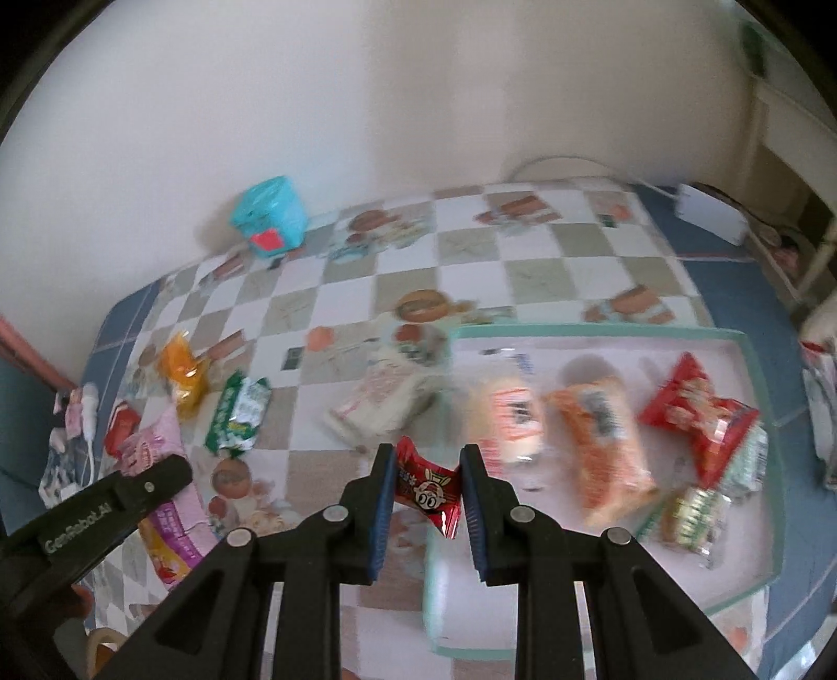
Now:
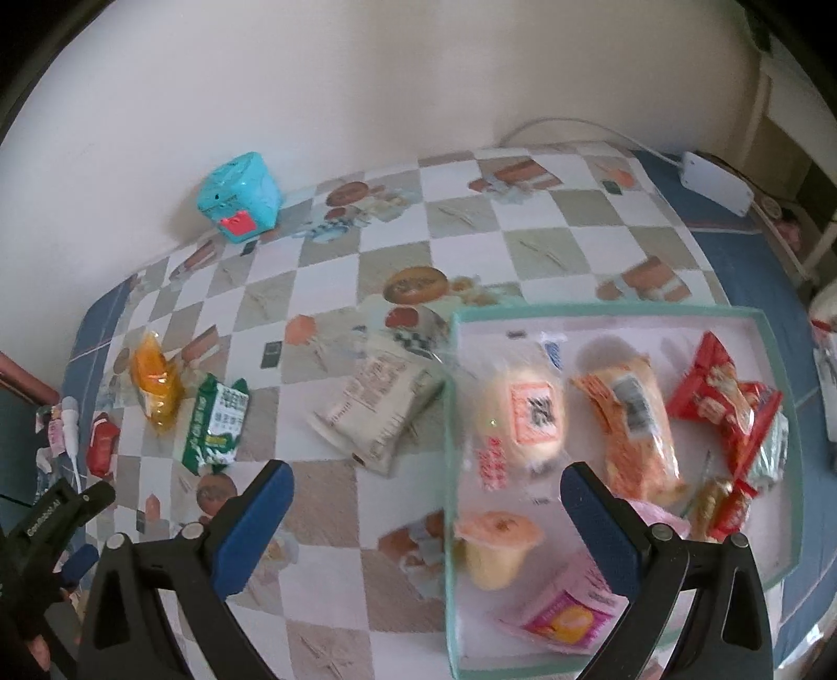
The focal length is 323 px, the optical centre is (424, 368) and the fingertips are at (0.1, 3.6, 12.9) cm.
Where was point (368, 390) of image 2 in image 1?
[376, 392]
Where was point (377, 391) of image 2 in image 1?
[383, 392]
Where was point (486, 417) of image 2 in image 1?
[474, 418]
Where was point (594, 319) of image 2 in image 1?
[576, 339]
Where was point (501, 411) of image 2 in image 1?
[487, 415]
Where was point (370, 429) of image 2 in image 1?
[374, 425]
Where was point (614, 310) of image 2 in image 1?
[596, 332]
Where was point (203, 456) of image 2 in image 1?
[225, 440]
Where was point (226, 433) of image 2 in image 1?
[247, 422]
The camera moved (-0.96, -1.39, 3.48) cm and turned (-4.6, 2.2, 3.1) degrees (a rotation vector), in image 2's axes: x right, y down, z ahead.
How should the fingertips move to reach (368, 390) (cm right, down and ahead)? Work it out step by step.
Match in image 1: (376, 392)
Lens distortion: small
Corrected for the turn = (376, 392) rotated by (4.6, -2.2, -3.1) degrees = (364, 369)
Parallax in y = 369 − 390 = -21 px
Pixels from centre = 369 − 368 = 1 px
Depth = (focal length × move down − pixels from centre × move ahead) ÷ parallax = (323 × (-1.39) − 1 × 3.48) ÷ (-21) = (-448.97 − 3.48) ÷ (-21) = -452.45 ÷ (-21) = 21.5 cm
Right of the camera = (x − centre x) × depth ÷ focal length = (368 − 424) × 21.5 ÷ 323 = -3.7 cm
Down from the camera = (y − centre y) × depth ÷ focal length = (390 − 368) × 21.5 ÷ 323 = 1.5 cm
Offset = (right, down, depth) − fingertips = (-3.7, 1.5, 21.5) − (0.1, 3.6, 12.9) = (-3.8, -2.1, 8.6) cm
Between the fingers? no
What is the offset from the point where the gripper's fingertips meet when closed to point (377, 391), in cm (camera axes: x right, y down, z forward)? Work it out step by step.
Match in image 1: (383, 392)
Lens distortion: small
Corrected for the turn = (383, 392) rotated by (4.6, -2.2, -3.1) degrees = (371, 369)
Parallax in y = 369 − 391 = -22 px
Pixels from centre = 369 − 368 = 1 px
Depth = (focal length × move down − pixels from centre × move ahead) ÷ parallax = (323 × (-1.39) − 1 × 3.48) ÷ (-22) = (-448.97 − 3.48) ÷ (-22) = -452.45 ÷ (-22) = 20.6 cm
Right of the camera = (x − centre x) × depth ÷ focal length = (377 − 424) × 20.6 ÷ 323 = -3.0 cm
Down from the camera = (y − centre y) × depth ÷ focal length = (391 − 368) × 20.6 ÷ 323 = 1.5 cm
Offset = (right, down, depth) − fingertips = (-3.0, 1.5, 20.6) − (0.1, 3.6, 12.9) = (-3.1, -2.1, 7.7) cm
Between the fingers? no
